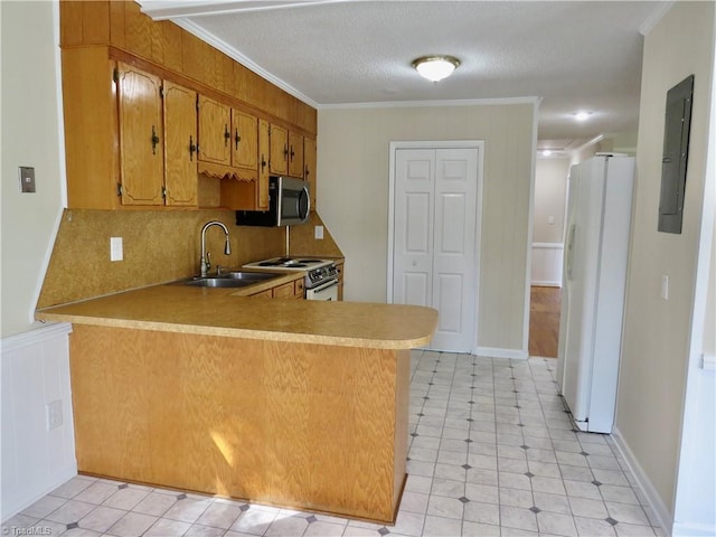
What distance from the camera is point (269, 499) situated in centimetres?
236

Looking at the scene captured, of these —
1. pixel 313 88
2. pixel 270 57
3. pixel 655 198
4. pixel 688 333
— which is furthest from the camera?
pixel 313 88

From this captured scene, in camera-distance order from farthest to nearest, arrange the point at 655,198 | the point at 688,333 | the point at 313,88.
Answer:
the point at 313,88
the point at 655,198
the point at 688,333

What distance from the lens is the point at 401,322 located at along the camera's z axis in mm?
2232

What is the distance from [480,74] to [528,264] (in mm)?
1823

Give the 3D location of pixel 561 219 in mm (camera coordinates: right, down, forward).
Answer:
(3829, -918, 9242)

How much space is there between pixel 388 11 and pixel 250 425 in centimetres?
227

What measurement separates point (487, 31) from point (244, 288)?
7.13 feet

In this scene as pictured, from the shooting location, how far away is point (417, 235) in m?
4.93

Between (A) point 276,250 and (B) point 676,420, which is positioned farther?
(A) point 276,250

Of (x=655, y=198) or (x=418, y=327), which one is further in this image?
(x=655, y=198)

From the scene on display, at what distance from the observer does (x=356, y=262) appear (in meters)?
5.16

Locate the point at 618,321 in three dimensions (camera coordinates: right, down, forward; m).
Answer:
(1.65, 0.34, 3.12)

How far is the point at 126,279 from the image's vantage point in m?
2.95

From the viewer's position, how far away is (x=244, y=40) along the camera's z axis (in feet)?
10.3

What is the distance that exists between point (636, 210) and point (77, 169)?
309 cm

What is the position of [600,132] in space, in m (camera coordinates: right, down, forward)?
(3.20, -1.80, 6.47)

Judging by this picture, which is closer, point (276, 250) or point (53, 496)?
point (53, 496)

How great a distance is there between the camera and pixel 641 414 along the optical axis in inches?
104

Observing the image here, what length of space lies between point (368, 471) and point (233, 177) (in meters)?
2.25

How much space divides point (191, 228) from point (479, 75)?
251 cm

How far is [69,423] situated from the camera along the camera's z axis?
101 inches

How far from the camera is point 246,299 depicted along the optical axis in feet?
9.02
